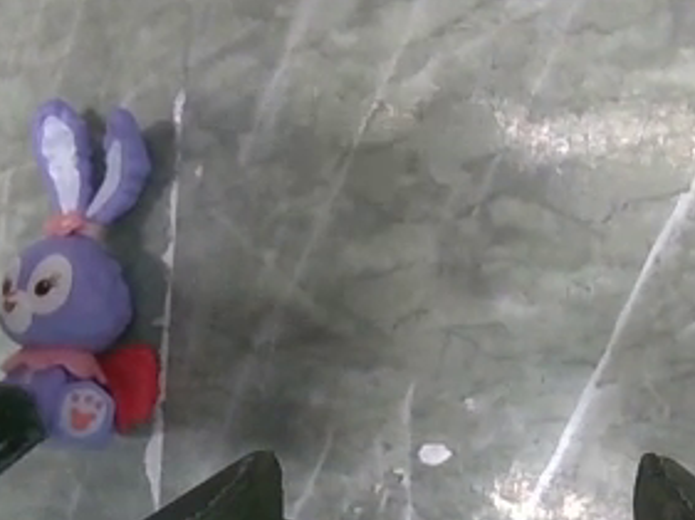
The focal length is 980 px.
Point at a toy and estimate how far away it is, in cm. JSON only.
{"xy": [63, 303], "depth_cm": 23.7}
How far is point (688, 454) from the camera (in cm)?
19.6
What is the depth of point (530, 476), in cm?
21.2
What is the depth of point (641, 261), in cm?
19.8
